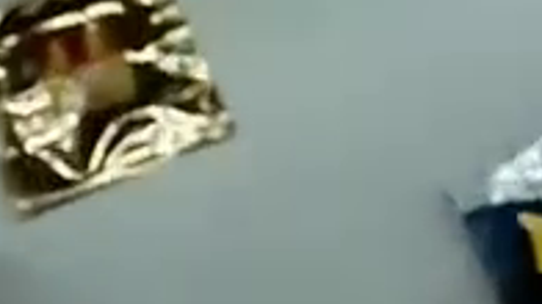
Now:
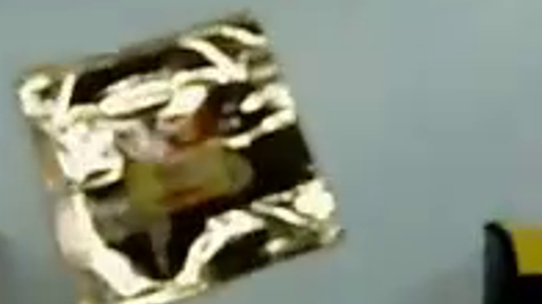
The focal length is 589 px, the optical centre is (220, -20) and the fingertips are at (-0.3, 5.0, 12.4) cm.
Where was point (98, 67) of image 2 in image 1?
[22, 3]
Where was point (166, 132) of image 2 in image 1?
[79, 51]
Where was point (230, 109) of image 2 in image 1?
[134, 29]
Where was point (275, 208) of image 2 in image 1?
[171, 109]
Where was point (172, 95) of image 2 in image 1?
[84, 21]
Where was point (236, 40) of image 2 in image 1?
out of view
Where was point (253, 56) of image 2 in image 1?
out of view
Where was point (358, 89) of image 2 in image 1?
[249, 26]
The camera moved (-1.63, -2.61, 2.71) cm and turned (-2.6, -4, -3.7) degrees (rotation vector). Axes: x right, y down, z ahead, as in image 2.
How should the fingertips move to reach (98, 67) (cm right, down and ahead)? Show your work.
Match in image 1: (22, 3)
Lens distortion: small
Corrected for the turn = (22, 3) rotated by (2.6, 4, 3.7) degrees = (67, -35)
Parallax in y = -35 - 67 = -102 px
Pixels from centre = -35 - (-20) = -15 px
Depth = (focal length * move down - pixels from centre * move ahead) / parallax = (589 * (-2.61) - (-15) * 2.71) / (-102) = (-1537.29 - (-40.65)) / (-102) = -1496.64 / (-102) = 14.7 cm
Right of the camera = (x - centre x) * depth / focal length = (98 - 220) * 14.7 / 589 = -3.0 cm
Down from the camera = (y - centre y) * depth / focal length = (67 - (-20)) * 14.7 / 589 = 2.2 cm
From the fingertips = (right, down, depth) - fingertips = (-3.0, 2.2, 14.7) - (-0.3, 5.0, 12.4) = (-2.7, -2.8, 2.3) cm
Between the fingers? no
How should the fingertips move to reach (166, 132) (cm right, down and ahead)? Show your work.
Match in image 1: (79, 51)
Lens distortion: small
Corrected for the turn = (79, 51) rotated by (2.6, 4, 3.7) degrees = (119, 15)
Parallax in y = 15 - 132 = -117 px
Pixels from centre = 15 - (-20) = 35 px
Depth = (focal length * move down - pixels from centre * move ahead) / parallax = (589 * (-2.61) - 35 * 2.71) / (-117) = (-1537.29 - 94.85) / (-117) = -1632.14 / (-117) = 13.9 cm
Right of the camera = (x - centre x) * depth / focal length = (166 - 220) * 13.9 / 589 = -1.3 cm
Down from the camera = (y - centre y) * depth / focal length = (132 - (-20)) * 13.9 / 589 = 3.6 cm
From the fingertips = (right, down, depth) - fingertips = (-1.3, 3.6, 13.9) - (-0.3, 5.0, 12.4) = (-1.0, -1.4, 1.5) cm
Between the fingers? maybe
